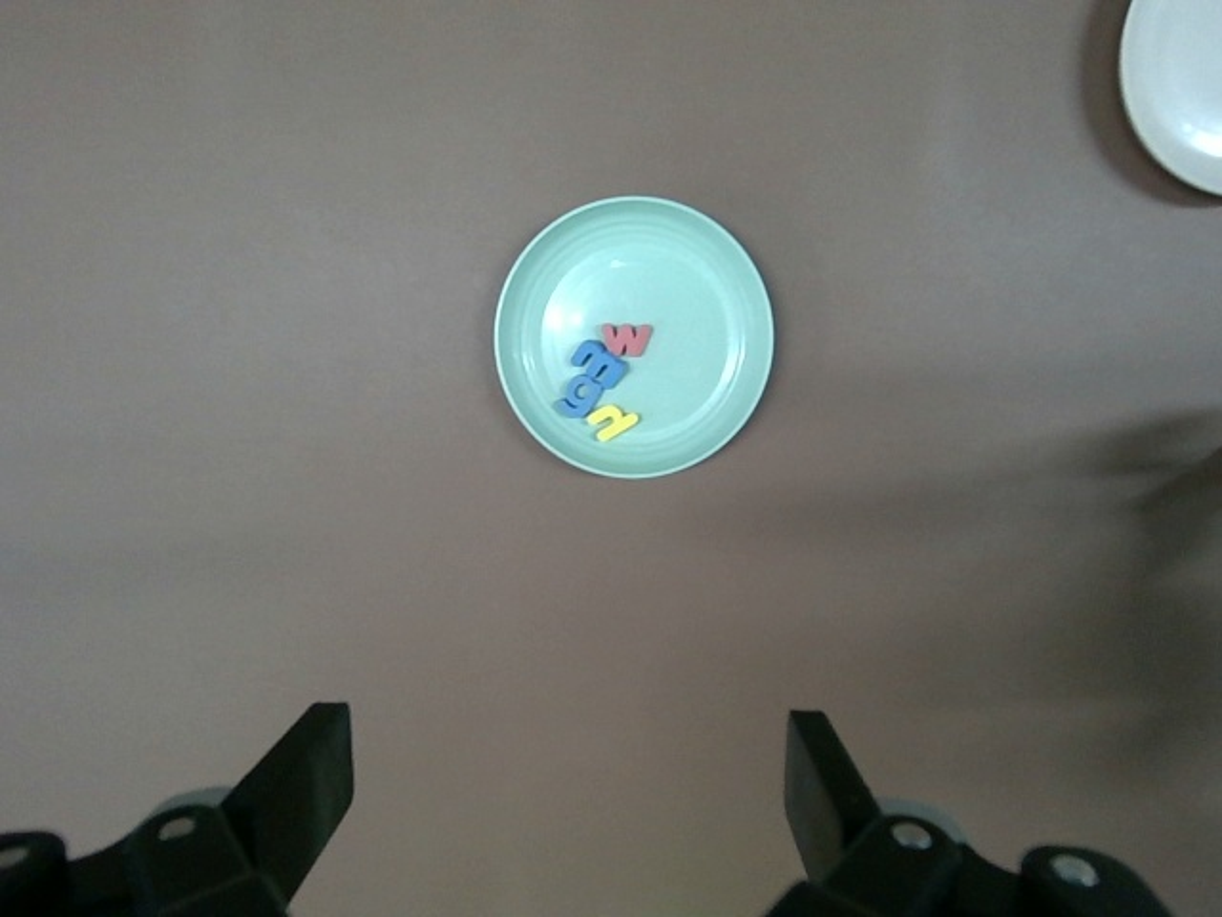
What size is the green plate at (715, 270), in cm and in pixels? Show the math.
Real span ≈ 19.9 cm
Edge pixels: (633, 197), (633, 478)
Apparent span = 478 - 197 = 281 px
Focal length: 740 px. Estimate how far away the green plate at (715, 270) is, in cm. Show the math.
Depth = focal length × real span / apparent span = 740 × 19.9 / 281 = 52.4 cm
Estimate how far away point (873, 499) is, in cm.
56.9
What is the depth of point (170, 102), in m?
0.533
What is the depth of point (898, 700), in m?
0.597
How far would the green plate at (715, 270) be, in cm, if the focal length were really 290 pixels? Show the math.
Depth = focal length × real span / apparent span = 290 × 19.9 / 281 = 20.5 cm
